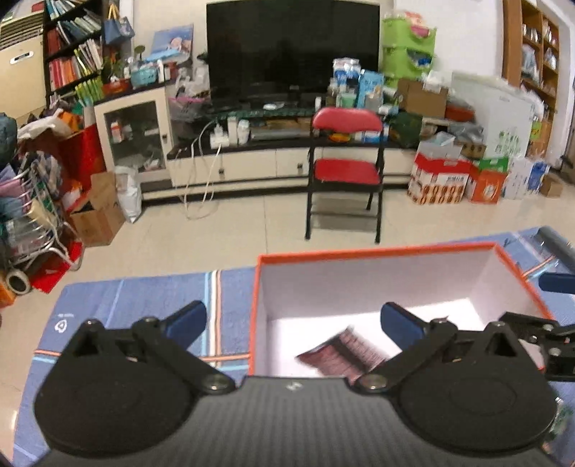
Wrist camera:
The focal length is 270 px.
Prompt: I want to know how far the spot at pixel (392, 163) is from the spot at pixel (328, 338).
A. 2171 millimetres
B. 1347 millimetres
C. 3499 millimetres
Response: B

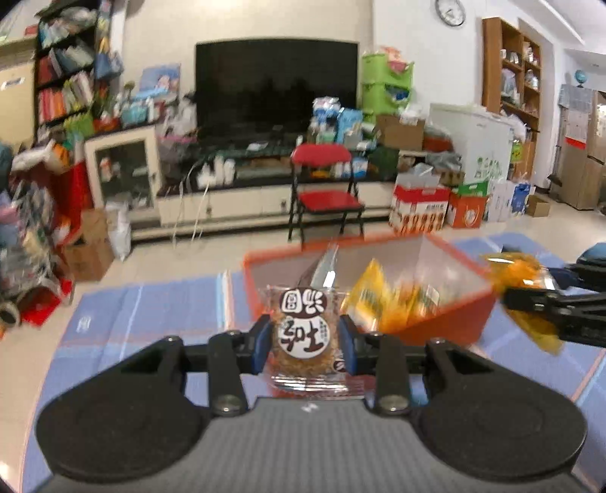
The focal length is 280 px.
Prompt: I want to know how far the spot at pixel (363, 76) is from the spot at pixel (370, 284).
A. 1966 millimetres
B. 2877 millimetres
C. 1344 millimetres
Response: A

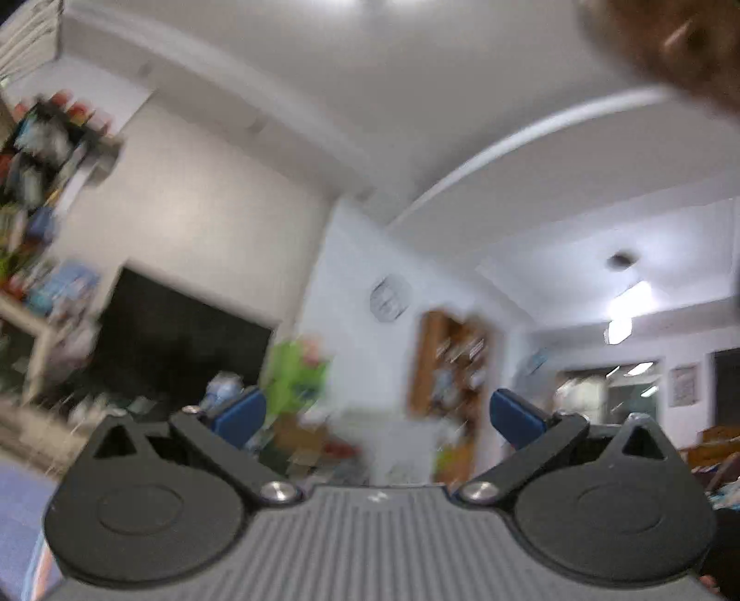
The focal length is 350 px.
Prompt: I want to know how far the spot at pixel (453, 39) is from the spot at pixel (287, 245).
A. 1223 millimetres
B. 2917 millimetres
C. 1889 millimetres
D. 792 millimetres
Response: C

